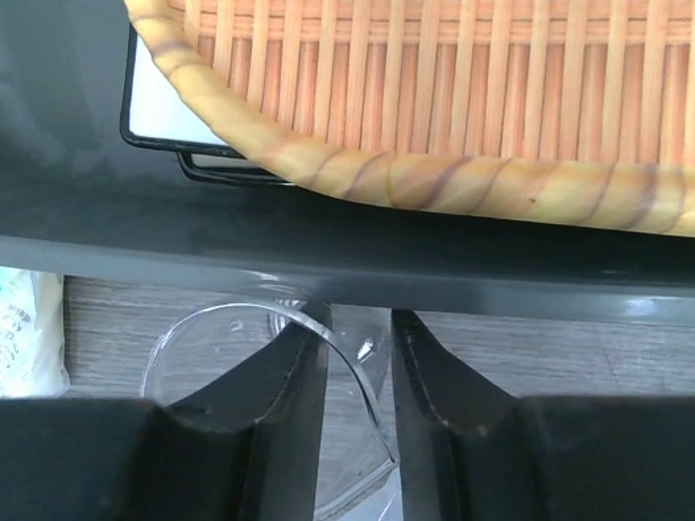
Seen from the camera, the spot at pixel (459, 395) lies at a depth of 8 cm.
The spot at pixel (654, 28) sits 9 cm from the camera.
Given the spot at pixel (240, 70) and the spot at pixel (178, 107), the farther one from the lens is the spot at pixel (178, 107).
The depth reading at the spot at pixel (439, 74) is 9 cm.
